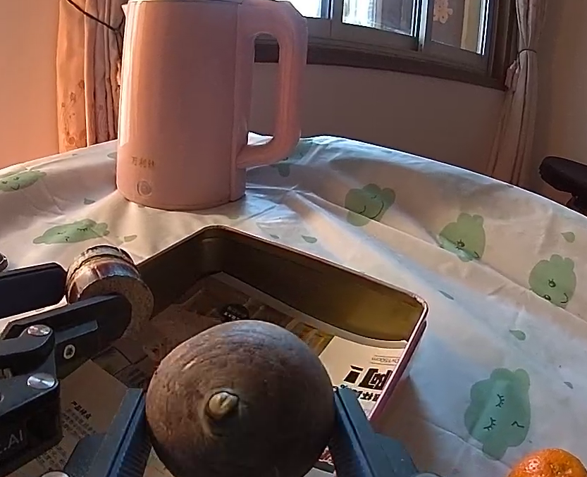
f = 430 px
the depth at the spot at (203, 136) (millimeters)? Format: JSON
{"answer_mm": 390}
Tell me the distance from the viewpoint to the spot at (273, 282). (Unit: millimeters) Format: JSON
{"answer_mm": 281}
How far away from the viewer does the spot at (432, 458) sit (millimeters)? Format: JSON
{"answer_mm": 184}
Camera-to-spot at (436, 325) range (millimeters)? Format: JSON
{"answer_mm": 278}
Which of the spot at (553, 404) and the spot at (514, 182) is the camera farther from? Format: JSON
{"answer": "spot at (514, 182)"}
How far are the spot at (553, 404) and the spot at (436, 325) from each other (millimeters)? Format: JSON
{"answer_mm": 97}
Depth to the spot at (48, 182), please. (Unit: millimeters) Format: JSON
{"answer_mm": 395}
